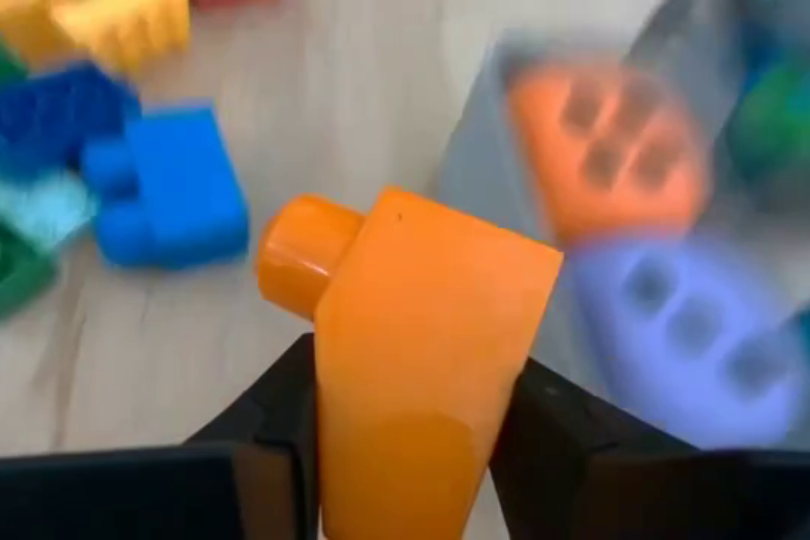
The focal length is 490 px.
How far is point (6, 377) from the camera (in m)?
0.18
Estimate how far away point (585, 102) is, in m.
0.20
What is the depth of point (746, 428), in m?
0.15
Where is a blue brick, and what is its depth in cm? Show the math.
Position in the image: (29, 122)
Edge pixels: (36, 76), (63, 166)
Size in pixels = √((63 - 36)² + (166 - 76)²) = 94 px
True size ≈ 3.9 cm
Depth = focal length · true size / size in pixels = 490 · 3.9 / 94 = 20.3 cm
